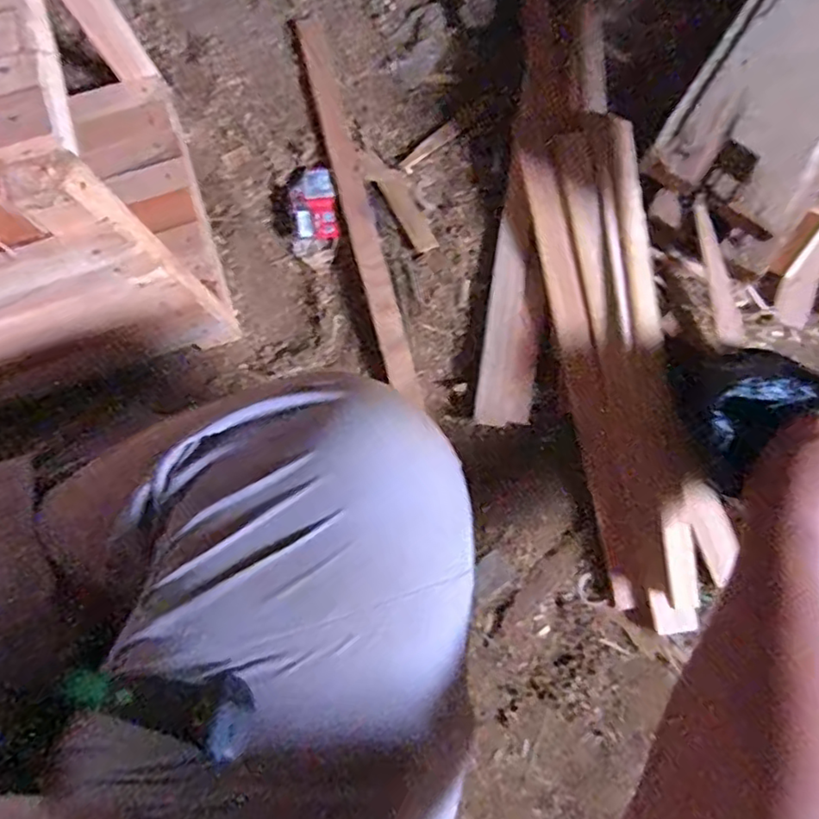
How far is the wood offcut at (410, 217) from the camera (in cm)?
67.8
